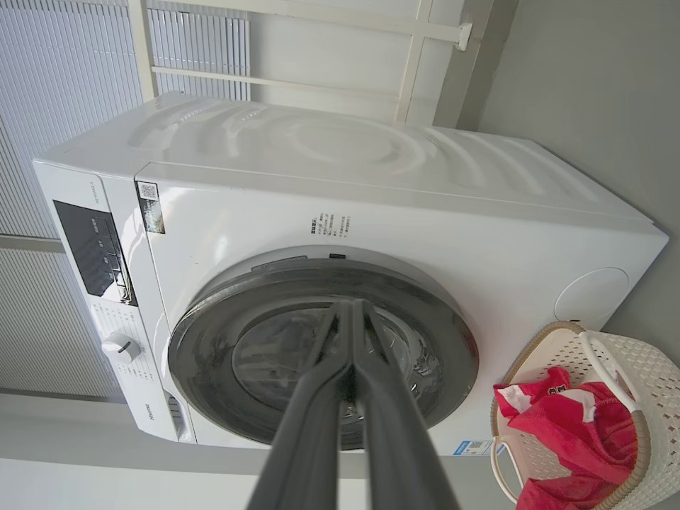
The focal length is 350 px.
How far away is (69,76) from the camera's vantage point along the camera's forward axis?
4.208ft

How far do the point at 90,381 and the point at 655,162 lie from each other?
256.5cm

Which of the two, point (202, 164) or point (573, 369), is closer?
point (202, 164)

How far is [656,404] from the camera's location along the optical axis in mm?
355

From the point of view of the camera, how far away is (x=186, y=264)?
48.0cm

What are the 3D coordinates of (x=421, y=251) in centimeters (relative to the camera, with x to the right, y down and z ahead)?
(10.8, -0.4, 47.0)

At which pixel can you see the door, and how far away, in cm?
(448, 340), 48.8 cm

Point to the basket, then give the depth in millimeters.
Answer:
[673, 411], 354 millimeters

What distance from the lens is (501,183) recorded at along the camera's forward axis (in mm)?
532

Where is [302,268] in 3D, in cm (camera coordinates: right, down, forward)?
(-4.6, 1.6, 42.3)

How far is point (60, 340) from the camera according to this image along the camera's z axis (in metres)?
1.811

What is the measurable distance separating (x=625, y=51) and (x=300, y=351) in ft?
2.501

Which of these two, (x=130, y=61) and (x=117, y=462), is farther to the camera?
(x=117, y=462)

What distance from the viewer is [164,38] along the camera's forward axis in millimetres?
1243

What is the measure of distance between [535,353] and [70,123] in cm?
172.4

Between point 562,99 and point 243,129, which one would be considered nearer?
point 243,129

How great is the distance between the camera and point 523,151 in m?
0.731

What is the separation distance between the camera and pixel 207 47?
1.261 metres

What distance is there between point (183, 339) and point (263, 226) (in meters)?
0.199
